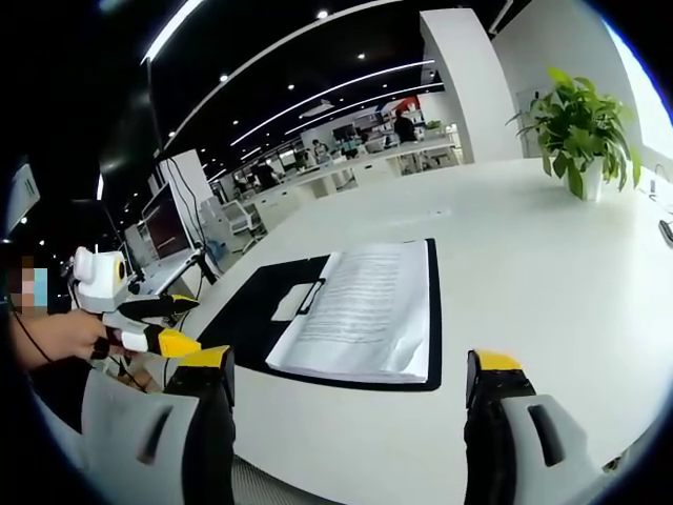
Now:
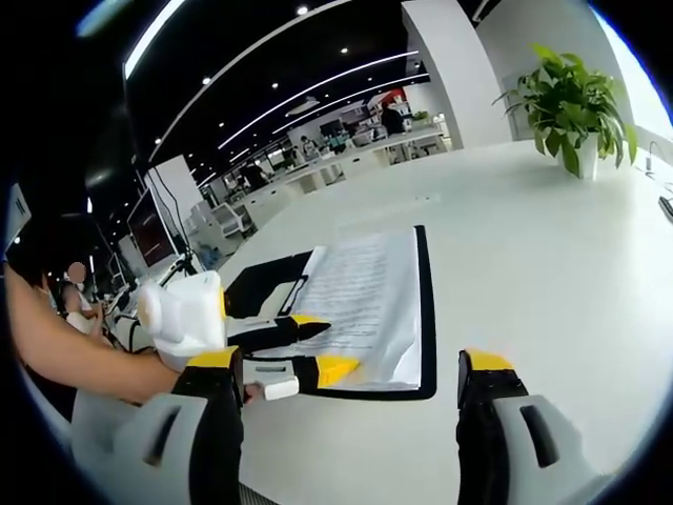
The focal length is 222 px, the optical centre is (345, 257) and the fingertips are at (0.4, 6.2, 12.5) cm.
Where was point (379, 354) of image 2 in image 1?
[389, 349]
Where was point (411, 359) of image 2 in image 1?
[419, 354]
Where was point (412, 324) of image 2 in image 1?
[421, 324]
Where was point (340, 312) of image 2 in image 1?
[353, 312]
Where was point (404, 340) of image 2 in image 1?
[413, 338]
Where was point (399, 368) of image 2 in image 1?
[407, 363]
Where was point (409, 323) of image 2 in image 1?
[418, 323]
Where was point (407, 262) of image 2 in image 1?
[417, 270]
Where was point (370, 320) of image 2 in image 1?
[382, 320]
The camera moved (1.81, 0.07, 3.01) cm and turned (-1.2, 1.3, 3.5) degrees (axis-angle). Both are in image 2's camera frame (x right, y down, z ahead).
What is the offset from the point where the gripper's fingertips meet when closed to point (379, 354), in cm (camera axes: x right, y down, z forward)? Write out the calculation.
In image 1: (389, 349)
Lens distortion: too large to triangulate
Depth ≈ 19.6 cm
Right of the camera ≈ 3.3 cm
Down from the camera ≈ 9.2 cm
Offset = (right, down, depth) − fingertips = (3.3, 9.2, 19.6) − (0.4, 6.2, 12.5) = (2.9, 3.0, 7.1) cm
Between the fingers? no
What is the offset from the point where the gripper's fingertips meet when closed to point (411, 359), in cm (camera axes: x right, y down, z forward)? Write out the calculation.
In image 1: (419, 354)
Lens distortion: too large to triangulate
Depth ≈ 18.4 cm
Right of the camera ≈ 6.1 cm
Down from the camera ≈ 9.4 cm
Offset = (right, down, depth) − fingertips = (6.1, 9.4, 18.4) − (0.4, 6.2, 12.5) = (5.7, 3.2, 5.9) cm
Between the fingers? no
